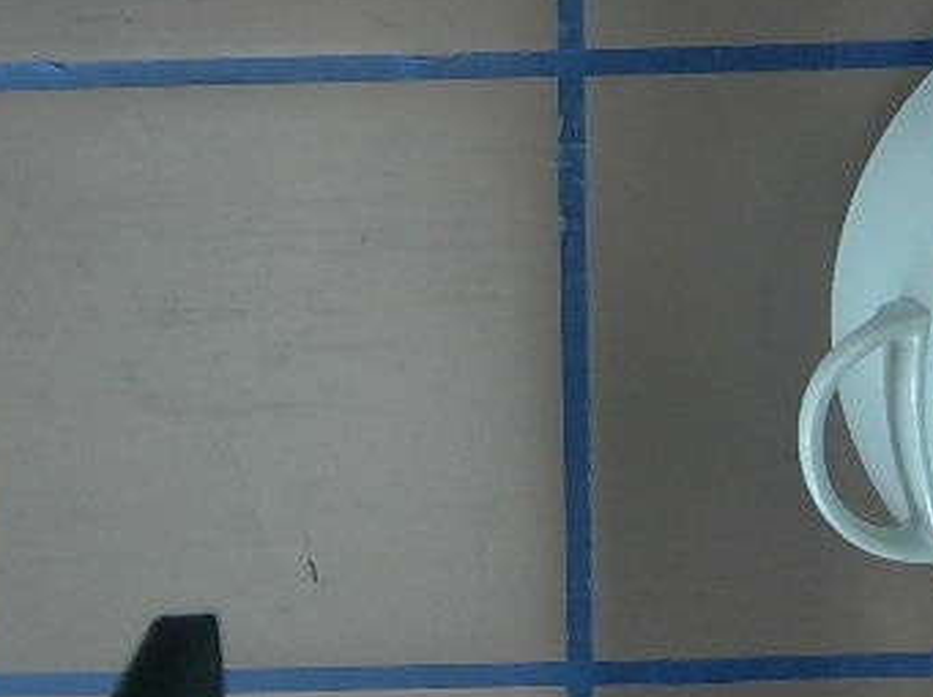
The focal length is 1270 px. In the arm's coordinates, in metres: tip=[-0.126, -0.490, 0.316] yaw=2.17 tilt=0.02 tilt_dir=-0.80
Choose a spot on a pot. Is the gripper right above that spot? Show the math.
Pot: pixel (931, 236)
Where the gripper would land: (547, 246)
Offset right in the picture ≈ 0.110 m
Offset up in the picture ≈ 0.017 m
Picture right, in the arm's axes = (cos(yaw), sin(yaw)) = (cos(2.17), sin(2.17)) = (-0.564, 0.826)
Picture up, in the arm's axes = (-sin(yaw), cos(yaw)) = (-0.826, -0.564)
Move = offset right × picture right + offset up × picture up = 0.110 × (-0.564, 0.826) + 0.017 × (-0.826, -0.564) = (-0.076, 0.081) m
Goal = tip + move = (-0.126, -0.490) + (-0.076, 0.081) = (-0.202, -0.409) m
Length of the move = √((-0.076)² + 0.081²) = 0.111 m
Lined up (within 0.02 m)? 0.111 ≥ 0.02, so no
